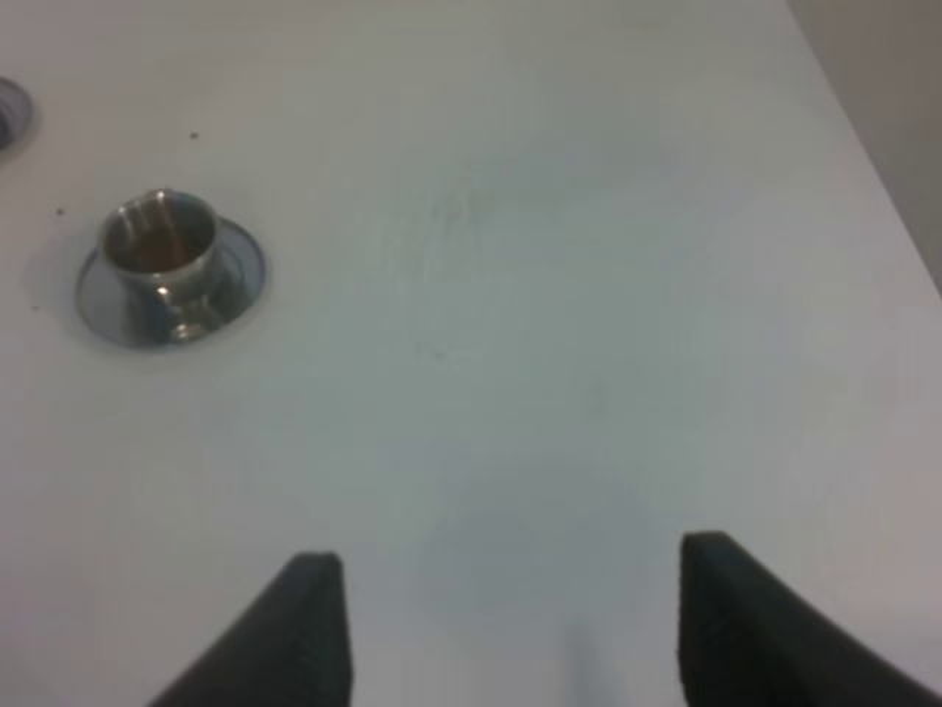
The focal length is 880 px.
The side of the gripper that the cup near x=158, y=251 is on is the left.
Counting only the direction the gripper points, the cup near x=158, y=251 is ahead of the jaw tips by 33 cm.
